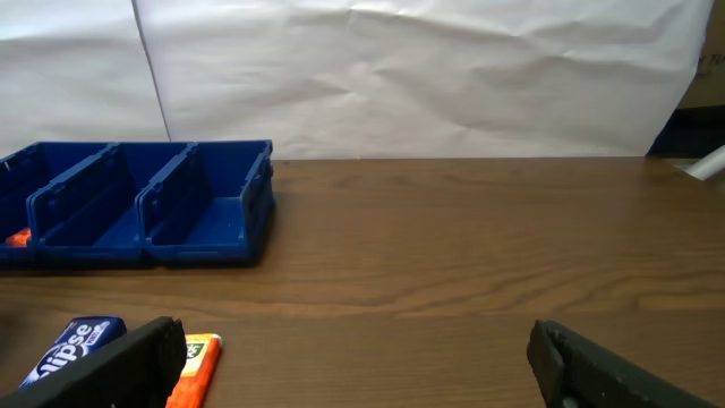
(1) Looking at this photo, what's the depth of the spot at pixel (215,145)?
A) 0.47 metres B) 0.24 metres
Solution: A) 0.47 metres
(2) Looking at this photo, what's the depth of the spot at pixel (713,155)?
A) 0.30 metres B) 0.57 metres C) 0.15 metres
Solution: B) 0.57 metres
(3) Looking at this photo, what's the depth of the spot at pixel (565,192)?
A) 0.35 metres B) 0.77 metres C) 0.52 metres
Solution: C) 0.52 metres
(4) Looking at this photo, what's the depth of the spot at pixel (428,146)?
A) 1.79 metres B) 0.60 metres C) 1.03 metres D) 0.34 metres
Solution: B) 0.60 metres
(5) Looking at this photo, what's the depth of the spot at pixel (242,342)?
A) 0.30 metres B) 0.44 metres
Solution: A) 0.30 metres
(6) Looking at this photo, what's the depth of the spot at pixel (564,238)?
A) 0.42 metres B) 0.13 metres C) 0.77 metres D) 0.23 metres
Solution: A) 0.42 metres
